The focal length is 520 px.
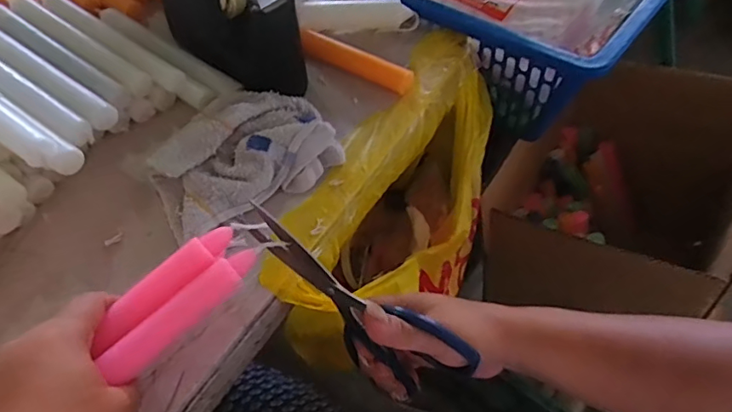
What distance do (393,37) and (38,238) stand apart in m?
0.387

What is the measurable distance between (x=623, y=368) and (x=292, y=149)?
29.4 cm

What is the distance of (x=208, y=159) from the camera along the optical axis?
429 mm

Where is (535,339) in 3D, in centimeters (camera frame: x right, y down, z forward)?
(11.4, 8.9, 34.6)

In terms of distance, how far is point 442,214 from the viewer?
64.3cm

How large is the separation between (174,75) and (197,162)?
0.109 m

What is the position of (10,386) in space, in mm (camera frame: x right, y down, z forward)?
(-169, 86, 245)

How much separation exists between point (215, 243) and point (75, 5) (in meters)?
0.363

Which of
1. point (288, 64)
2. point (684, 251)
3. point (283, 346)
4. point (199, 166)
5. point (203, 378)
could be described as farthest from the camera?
point (684, 251)

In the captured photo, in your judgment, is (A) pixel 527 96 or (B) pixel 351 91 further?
(A) pixel 527 96

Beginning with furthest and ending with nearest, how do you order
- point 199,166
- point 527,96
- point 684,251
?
point 684,251 > point 527,96 > point 199,166

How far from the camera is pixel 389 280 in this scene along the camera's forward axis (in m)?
0.460

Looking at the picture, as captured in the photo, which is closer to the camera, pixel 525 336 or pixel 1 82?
pixel 525 336

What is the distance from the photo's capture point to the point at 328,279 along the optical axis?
347mm

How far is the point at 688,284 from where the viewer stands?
1.826 feet

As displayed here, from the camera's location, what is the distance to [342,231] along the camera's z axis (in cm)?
44.7

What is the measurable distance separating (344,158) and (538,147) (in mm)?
537

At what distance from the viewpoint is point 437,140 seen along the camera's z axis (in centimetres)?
66.4

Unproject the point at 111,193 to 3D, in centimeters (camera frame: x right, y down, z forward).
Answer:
(-21.5, -1.0, 43.5)

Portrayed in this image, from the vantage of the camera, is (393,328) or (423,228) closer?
(393,328)

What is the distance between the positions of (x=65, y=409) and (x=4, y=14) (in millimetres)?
442

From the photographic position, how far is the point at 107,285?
0.385 metres

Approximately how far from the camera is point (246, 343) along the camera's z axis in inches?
15.01
